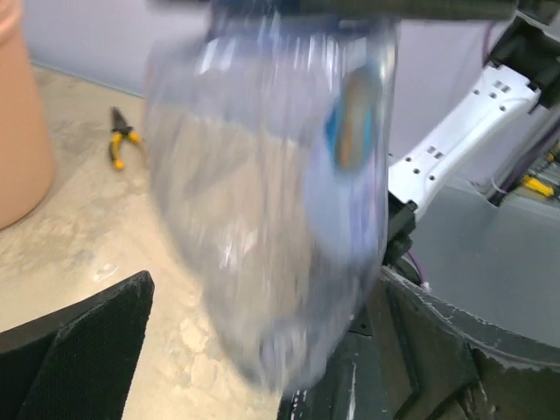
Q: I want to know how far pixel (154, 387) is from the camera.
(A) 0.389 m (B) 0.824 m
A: A
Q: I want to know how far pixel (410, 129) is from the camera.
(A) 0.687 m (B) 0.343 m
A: A
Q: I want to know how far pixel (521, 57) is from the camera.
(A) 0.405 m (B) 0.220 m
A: A
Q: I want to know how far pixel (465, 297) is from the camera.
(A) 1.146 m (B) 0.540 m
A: B
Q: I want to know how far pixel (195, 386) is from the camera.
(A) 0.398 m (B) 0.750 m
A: A
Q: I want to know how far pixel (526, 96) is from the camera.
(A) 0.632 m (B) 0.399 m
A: B
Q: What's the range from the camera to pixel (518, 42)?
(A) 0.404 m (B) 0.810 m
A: A
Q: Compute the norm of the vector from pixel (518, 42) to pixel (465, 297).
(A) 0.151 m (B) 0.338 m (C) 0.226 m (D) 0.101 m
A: B
